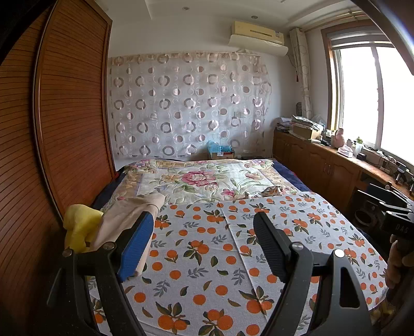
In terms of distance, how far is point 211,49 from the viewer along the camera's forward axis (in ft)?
5.123

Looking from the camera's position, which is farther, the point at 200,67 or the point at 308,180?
the point at 200,67

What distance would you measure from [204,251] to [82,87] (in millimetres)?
1009

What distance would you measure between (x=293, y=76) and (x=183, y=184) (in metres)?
2.275

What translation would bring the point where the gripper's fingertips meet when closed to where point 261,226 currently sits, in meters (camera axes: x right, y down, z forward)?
(0.039, 0.001, -0.033)

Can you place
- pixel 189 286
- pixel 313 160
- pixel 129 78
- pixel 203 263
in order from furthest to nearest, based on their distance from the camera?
pixel 129 78 > pixel 313 160 > pixel 203 263 > pixel 189 286

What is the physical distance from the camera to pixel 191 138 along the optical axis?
2.020 m

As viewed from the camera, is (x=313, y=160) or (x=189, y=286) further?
(x=313, y=160)

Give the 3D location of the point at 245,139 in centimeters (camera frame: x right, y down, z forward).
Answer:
(58.5, -47.1, 209.9)

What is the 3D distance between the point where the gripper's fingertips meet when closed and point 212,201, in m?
0.757

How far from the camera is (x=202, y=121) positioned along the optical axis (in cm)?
195.4

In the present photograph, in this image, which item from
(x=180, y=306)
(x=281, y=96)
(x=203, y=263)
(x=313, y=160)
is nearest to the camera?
(x=180, y=306)

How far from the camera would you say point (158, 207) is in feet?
1.263

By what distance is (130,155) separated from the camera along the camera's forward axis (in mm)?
1986

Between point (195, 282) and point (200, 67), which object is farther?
point (200, 67)

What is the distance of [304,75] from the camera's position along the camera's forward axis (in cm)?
151.6

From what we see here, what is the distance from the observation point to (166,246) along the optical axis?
0.289 metres

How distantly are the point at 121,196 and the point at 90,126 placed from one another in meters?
0.487

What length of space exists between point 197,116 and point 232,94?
1.765ft

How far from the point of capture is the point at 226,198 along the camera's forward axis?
0.900m

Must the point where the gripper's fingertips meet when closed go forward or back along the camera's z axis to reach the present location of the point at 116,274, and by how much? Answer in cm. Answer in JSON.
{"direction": "back", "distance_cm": 7.6}

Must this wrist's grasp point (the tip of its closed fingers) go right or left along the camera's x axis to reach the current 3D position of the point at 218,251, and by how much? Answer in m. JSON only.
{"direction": "right", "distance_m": 0.031}

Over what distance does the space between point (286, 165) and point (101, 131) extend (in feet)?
6.748

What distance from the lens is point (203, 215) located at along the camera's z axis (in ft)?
1.262

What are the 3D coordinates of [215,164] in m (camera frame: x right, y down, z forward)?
(0.110, -0.080, 1.409)

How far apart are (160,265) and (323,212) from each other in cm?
44.1

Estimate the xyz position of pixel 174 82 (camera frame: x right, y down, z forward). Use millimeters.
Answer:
(-342, -1114, 1694)
